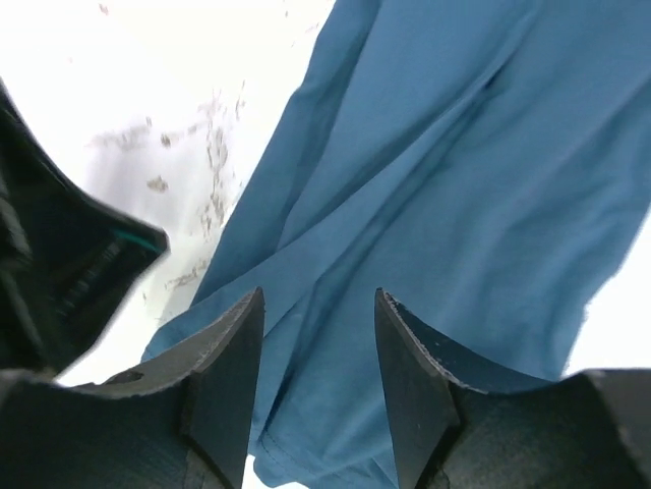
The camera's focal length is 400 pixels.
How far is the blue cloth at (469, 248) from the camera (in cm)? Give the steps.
True size ≈ 19.1 cm
Opposite edges: (271, 140), (583, 311)
Size in pixels = √((583 - 271)² + (311 - 140)²) = 356 px
Depth = focal length × true size / size in pixels = 400 × 19.1 / 356 = 21.5 cm
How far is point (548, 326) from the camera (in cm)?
21.1
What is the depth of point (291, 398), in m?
0.198
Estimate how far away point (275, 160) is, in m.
0.214
